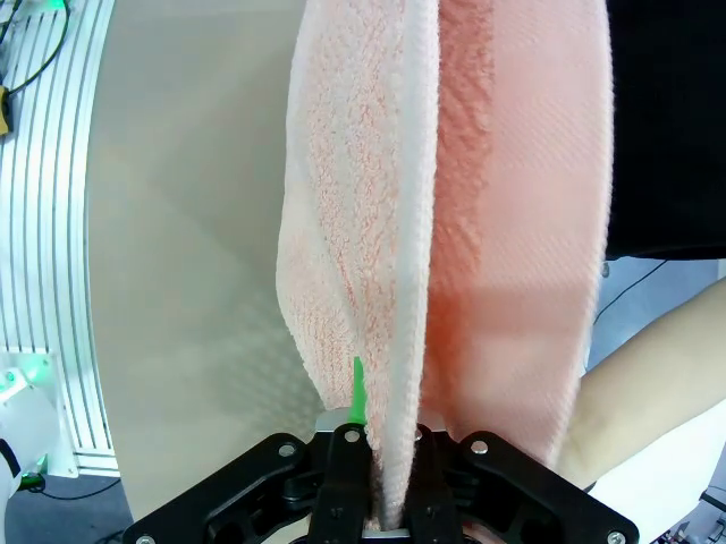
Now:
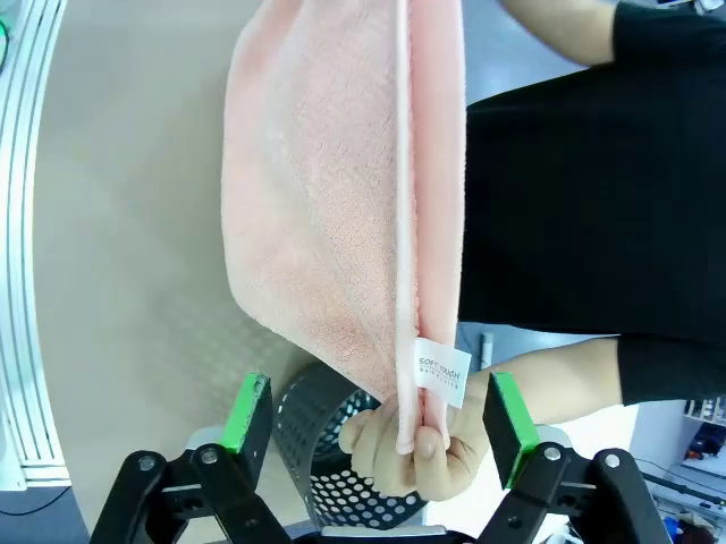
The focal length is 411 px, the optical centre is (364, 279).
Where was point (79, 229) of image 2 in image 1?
[142, 212]
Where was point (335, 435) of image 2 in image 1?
hidden
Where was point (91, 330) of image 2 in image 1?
[152, 324]
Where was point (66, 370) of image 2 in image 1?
[122, 365]
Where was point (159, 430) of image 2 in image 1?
[223, 435]
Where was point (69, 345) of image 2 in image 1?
[127, 339]
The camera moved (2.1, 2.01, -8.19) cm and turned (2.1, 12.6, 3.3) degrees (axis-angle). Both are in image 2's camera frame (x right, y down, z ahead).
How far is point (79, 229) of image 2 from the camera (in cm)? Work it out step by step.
Match in image 1: (142, 212)
Lens distortion: too large to triangulate
Depth ~ 45.3 cm
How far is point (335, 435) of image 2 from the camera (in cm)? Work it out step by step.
Match in image 1: hidden, so can't triangulate
Depth ~ 67.4 cm
